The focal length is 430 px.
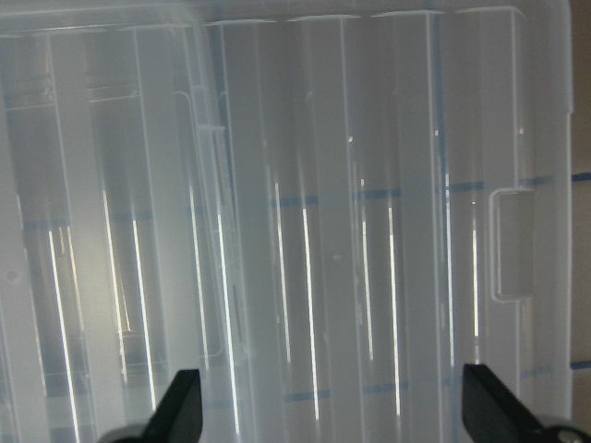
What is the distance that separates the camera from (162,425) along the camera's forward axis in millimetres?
113

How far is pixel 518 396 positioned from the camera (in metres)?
0.41

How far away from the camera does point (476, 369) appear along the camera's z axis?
143 millimetres

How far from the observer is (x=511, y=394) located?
119 millimetres

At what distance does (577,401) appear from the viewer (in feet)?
1.64

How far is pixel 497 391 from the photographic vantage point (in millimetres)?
129

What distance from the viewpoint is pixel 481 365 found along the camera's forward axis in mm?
144
